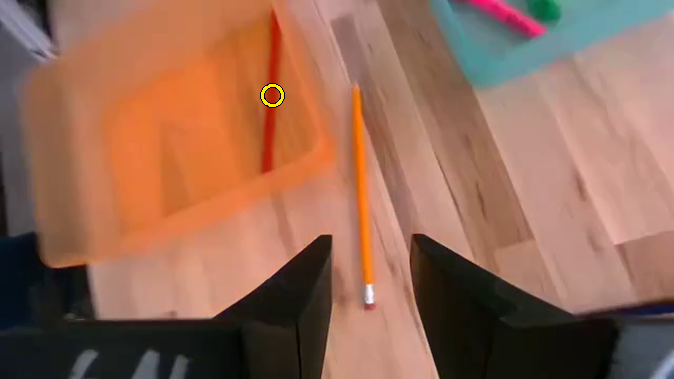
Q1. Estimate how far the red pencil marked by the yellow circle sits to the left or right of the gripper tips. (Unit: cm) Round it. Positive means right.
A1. -8

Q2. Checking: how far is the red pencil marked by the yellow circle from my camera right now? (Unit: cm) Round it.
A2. 31

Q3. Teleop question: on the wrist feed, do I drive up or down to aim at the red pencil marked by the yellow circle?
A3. up

